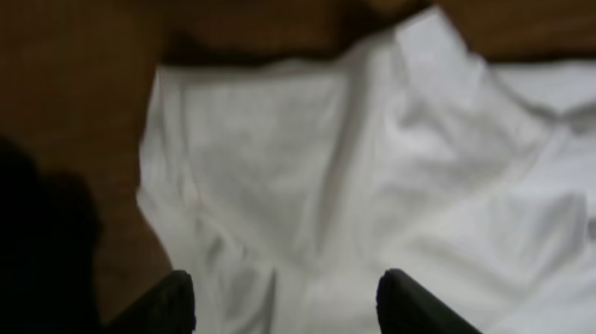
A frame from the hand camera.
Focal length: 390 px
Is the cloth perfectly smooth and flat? No, it's wrinkled.
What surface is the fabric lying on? It is lying on a dark brown surface that looks like wood.
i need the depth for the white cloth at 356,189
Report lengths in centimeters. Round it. About 22 cm from the camera.
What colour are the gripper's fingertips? Black.
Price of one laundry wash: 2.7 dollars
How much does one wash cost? 2.7 dollars
